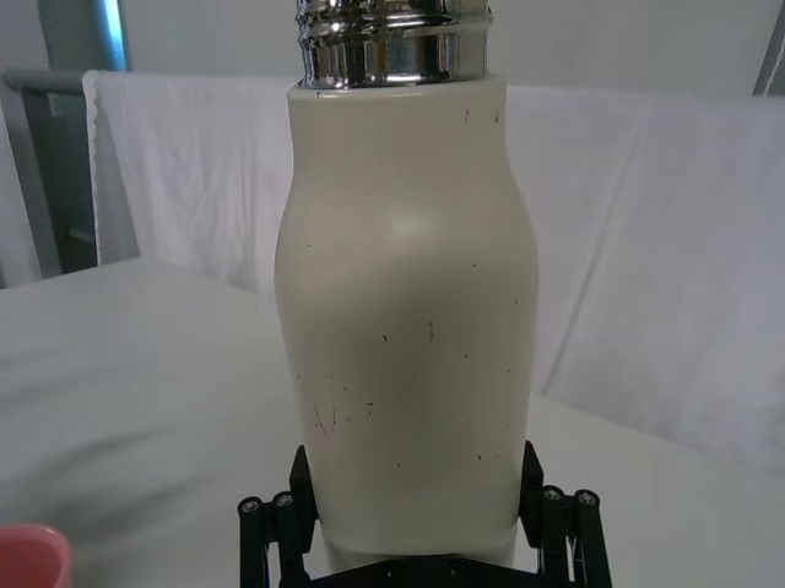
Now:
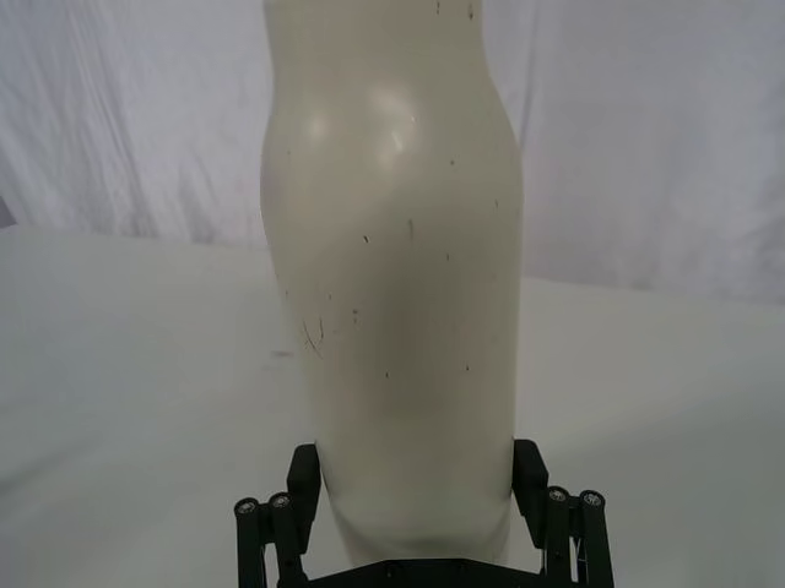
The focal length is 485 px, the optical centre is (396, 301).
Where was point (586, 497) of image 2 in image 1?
on the gripper
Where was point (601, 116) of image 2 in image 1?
[649, 294]
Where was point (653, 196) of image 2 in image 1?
[682, 364]
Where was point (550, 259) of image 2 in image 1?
[587, 392]
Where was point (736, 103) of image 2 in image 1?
[759, 312]
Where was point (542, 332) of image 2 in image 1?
[571, 460]
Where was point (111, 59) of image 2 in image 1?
[261, 150]
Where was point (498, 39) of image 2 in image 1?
[577, 218]
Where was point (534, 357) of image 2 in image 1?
[561, 481]
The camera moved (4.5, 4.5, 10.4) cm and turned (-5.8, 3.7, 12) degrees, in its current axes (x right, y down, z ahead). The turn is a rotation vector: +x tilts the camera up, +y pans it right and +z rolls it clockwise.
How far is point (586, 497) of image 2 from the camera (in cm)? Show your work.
In image 1: it moves with the camera, so can't triangulate
Depth by eye ≈ 14.6 cm
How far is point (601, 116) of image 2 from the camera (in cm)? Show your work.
In image 1: (649, 294)
Lens distortion: small
Corrected for the turn = (649, 294) rotated by (5.8, -3.7, -12) degrees = (601, 198)
Disparity in y = 198 - 116 = 82 px
Pixels from centre = 198 - 301 = -103 px
Depth = (focal length × move down - pixels from centre × move ahead) / disparity = (485 × 4.5 - (-103) × 10.4) / 82 = (2182.5 - (-1071.2)) / 82 = 3253.7 / 82 = 39.7 cm
